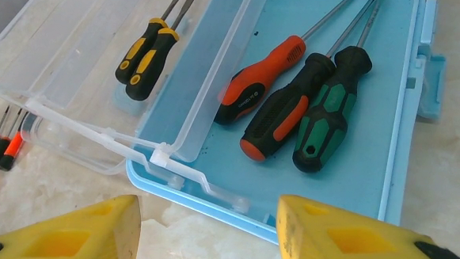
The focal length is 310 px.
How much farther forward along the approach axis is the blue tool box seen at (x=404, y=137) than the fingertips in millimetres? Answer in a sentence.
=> The forward distance from the fingertips along the tool axis to the blue tool box seen at (x=404, y=137) is 50 millimetres.
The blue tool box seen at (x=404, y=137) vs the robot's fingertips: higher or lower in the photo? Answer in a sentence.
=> The blue tool box seen at (x=404, y=137) is higher in the photo.
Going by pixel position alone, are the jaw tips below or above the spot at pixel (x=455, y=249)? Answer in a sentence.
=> In the photo, the jaw tips are above the spot at pixel (x=455, y=249).
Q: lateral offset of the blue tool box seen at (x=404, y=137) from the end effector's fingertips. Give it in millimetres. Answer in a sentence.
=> The left/right gap between the gripper fingers and the blue tool box seen at (x=404, y=137) measures 91 millimetres to the right.
